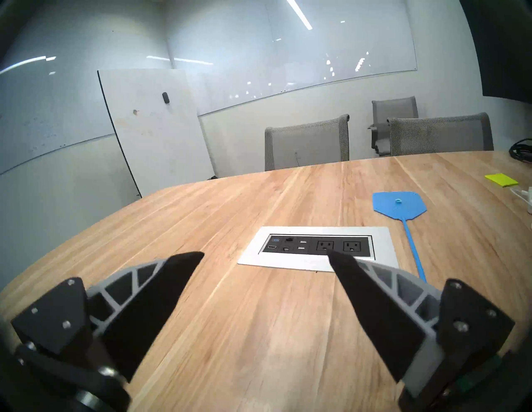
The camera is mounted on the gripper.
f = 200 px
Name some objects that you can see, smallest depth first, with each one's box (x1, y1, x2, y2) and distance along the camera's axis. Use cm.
- table power outlet panel: [262, 234, 372, 257], 31.7 cm
- gray mesh chair: [388, 113, 494, 156], 73.1 cm
- gray mesh chair: [265, 114, 349, 171], 93.4 cm
- gray mesh chair: [368, 96, 418, 156], 189.1 cm
- white board: [98, 69, 214, 196], 209.2 cm
- white board: [167, 0, 417, 115], 233.2 cm

